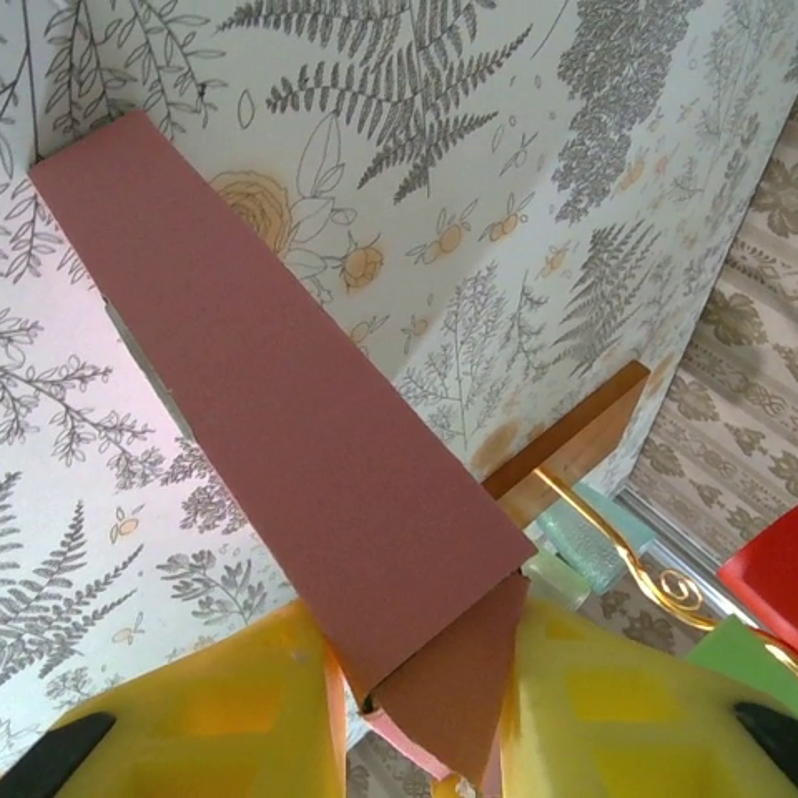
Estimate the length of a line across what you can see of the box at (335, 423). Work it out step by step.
Physical span ≈ 2.9 cm
Edge pixels: (230, 490), (393, 387)
Apparent span = √((393 − 230)² + (490 − 387)²) = 193 px
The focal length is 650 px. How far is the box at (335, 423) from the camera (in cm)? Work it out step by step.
Depth = focal length × physical span ÷ apparent span = 650 × 2.9 ÷ 193 = 9.8 cm
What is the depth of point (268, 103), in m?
0.17
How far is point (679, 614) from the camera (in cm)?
48.8
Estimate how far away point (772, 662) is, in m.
0.38
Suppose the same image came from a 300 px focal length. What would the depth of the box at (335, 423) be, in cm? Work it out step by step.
Depth = focal length × physical span ÷ apparent span = 300 × 2.9 ÷ 193 = 4.5 cm
